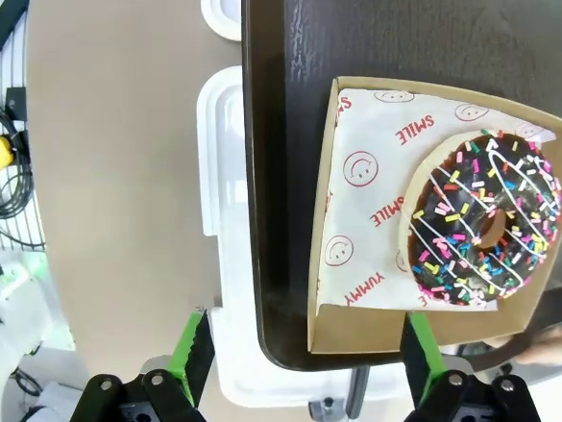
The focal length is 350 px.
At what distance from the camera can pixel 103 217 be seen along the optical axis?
0.398 m

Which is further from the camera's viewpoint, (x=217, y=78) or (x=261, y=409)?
(x=261, y=409)

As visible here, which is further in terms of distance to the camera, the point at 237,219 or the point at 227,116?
the point at 237,219

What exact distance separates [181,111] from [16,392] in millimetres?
2488

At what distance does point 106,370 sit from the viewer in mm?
478

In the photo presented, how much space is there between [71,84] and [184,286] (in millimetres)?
293

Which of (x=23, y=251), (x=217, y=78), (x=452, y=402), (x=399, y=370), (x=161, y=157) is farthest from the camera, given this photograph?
(x=23, y=251)

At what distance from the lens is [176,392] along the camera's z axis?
87 mm

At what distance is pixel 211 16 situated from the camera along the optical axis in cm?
30.9

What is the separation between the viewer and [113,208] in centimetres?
39.5

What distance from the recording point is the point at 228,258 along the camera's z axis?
0.407 m

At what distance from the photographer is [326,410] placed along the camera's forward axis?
44.1 cm

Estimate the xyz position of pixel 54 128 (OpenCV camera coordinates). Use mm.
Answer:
(-280, -104, 359)

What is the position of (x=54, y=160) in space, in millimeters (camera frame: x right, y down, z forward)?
(-285, -66, 371)

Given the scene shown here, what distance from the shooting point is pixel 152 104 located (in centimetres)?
35.9

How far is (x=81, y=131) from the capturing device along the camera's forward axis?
36.3 centimetres

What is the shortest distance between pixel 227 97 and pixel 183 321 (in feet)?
0.979

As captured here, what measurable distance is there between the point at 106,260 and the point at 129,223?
0.066m

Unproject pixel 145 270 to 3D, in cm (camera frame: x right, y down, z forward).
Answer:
(-17.6, 7.6, 42.4)

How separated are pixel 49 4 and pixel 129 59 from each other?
0.151 meters

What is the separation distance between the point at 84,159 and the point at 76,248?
0.123 metres

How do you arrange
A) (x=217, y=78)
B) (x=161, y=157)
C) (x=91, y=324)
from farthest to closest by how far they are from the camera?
(x=91, y=324), (x=161, y=157), (x=217, y=78)

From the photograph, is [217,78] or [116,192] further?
[116,192]
